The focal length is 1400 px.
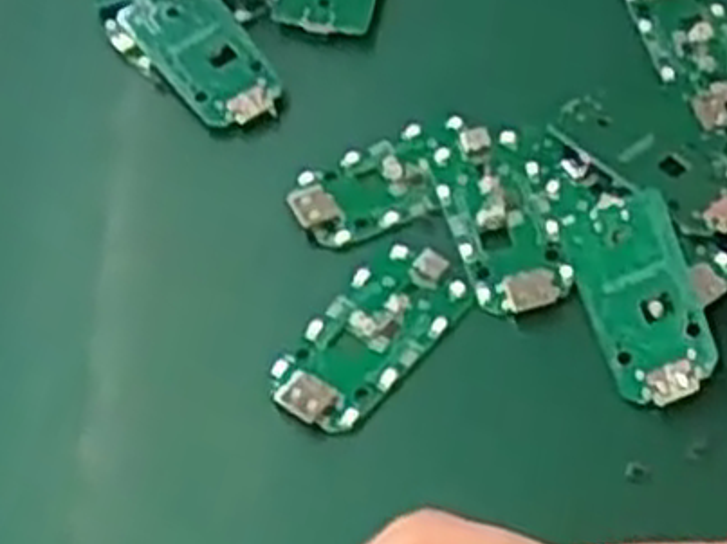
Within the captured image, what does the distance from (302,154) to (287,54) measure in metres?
0.041

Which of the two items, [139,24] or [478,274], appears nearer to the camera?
[478,274]

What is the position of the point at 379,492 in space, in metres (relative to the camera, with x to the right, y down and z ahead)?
(0.005, 0.058, 0.376)

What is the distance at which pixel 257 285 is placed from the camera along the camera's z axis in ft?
1.342

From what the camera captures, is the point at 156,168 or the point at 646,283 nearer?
the point at 646,283

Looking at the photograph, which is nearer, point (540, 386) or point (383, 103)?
point (540, 386)

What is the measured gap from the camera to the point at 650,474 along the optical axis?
371mm

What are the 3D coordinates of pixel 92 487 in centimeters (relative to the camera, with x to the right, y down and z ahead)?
(-7.0, 5.6, 37.5)

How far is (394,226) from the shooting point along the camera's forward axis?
0.417 meters

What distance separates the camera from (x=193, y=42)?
46.0 cm

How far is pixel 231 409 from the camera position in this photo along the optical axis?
386mm

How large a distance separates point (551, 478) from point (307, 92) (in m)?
0.154

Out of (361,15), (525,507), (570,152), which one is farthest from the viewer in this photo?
(361,15)

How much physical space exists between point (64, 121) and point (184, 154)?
0.045m

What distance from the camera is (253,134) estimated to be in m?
0.445

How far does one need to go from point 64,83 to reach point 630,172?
18.9 cm

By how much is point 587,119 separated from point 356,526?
143mm

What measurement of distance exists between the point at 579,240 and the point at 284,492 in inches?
4.38

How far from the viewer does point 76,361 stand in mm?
402

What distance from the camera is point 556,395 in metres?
0.386

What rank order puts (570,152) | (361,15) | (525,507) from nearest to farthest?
(525,507) → (570,152) → (361,15)

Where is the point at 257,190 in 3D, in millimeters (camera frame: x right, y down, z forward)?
(-32, -25, 429)

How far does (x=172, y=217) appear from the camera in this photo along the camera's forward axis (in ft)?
1.397
